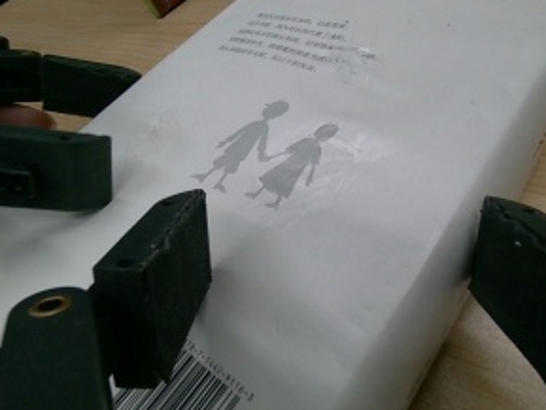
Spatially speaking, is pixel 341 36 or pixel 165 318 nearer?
pixel 165 318

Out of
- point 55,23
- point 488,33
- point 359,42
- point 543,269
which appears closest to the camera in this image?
point 543,269

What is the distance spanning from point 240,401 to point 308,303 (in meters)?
0.023

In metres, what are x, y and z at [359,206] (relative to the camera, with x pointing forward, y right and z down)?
(0.095, 0.021, 0.000)

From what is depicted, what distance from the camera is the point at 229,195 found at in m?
0.111

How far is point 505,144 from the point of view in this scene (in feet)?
0.318

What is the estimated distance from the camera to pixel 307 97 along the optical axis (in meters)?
0.135

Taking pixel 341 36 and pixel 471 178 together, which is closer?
pixel 471 178

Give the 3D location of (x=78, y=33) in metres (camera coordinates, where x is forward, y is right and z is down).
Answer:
(0.353, -0.160, -0.142)

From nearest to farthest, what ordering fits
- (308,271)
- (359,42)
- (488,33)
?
1. (308,271)
2. (488,33)
3. (359,42)

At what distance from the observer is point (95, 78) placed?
186 mm

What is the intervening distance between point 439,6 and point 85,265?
14.8cm

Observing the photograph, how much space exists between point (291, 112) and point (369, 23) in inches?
2.29

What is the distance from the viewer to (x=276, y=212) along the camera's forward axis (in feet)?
0.332

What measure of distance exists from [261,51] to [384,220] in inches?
4.10

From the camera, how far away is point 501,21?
0.424 feet

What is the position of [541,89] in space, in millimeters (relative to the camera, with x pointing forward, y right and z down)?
(108, 74, -32)

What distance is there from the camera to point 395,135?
0.107 m

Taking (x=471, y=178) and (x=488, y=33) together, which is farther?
(x=488, y=33)

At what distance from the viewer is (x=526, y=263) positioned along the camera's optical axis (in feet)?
0.229

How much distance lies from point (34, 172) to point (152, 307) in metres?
0.083

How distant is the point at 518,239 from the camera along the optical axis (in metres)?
0.072

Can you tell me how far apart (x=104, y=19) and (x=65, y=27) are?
4.3cm
